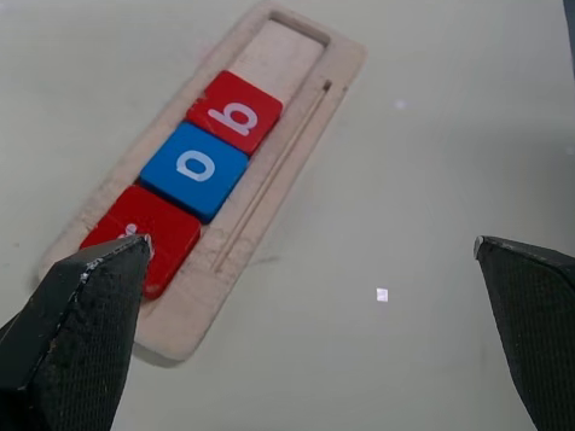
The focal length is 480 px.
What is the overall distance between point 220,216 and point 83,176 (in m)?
0.05

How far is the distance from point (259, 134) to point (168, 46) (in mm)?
62

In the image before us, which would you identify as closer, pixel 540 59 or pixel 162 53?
pixel 162 53

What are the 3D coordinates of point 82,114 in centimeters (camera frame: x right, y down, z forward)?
(-8.0, -4.0, 18.3)

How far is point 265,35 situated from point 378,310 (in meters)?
0.14

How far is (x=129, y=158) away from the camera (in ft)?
0.58

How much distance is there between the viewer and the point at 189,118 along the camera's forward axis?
18.5cm

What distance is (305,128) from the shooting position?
0.665ft

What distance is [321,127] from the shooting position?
0.675 ft

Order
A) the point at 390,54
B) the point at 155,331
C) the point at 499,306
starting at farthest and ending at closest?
the point at 390,54 → the point at 155,331 → the point at 499,306

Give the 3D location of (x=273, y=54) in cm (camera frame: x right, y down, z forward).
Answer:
(-0.6, -7.3, 21.7)

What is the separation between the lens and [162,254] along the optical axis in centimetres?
15.9

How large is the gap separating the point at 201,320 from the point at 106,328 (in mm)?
81

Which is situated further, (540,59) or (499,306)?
(540,59)

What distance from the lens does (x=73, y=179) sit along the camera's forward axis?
17.0cm

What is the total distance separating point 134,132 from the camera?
18.5 centimetres

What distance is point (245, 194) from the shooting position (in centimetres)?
18.1

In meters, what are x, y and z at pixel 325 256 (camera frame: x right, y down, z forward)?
(0.014, 0.015, 0.179)

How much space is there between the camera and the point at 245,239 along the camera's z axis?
17.3 centimetres

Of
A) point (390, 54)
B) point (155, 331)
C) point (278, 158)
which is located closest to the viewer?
point (155, 331)

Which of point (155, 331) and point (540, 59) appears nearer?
point (155, 331)

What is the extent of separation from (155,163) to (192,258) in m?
0.04

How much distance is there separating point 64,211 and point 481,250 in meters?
0.13
